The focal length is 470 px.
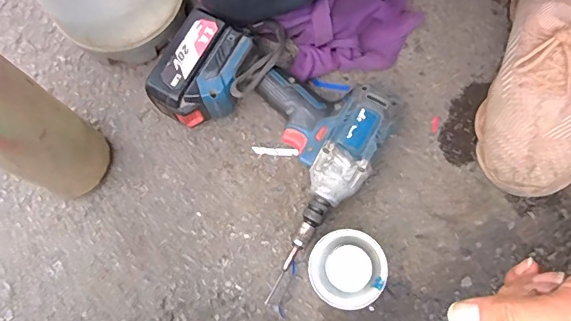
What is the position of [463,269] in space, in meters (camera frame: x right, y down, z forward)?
(0.183, 0.112, 0.485)

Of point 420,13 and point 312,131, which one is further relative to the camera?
point 420,13

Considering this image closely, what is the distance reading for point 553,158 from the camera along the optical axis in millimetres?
457

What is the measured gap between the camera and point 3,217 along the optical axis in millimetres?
523

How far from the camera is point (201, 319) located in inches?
19.04

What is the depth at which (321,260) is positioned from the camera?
406mm

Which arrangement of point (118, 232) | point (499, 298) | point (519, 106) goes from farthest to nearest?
point (118, 232)
point (519, 106)
point (499, 298)

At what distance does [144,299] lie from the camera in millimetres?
491

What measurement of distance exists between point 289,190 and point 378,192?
0.317 feet

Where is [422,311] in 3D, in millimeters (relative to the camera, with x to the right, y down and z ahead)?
(139, 153, 476)

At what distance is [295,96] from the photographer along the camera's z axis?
1.611 ft

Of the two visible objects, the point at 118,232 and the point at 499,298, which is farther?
the point at 118,232

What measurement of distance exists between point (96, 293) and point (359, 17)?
40.4 centimetres

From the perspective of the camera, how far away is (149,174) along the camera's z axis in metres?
0.527

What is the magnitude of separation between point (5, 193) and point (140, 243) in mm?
169

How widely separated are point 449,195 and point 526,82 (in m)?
0.137

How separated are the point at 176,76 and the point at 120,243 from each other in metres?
0.190

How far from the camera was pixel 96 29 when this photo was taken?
1.609 ft

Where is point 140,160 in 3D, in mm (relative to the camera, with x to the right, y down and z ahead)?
(-163, 0, 530)

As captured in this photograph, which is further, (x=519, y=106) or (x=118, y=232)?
(x=118, y=232)

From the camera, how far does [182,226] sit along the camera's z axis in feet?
1.677

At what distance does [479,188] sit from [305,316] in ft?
0.753

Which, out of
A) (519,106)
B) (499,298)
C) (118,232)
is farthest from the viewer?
(118,232)
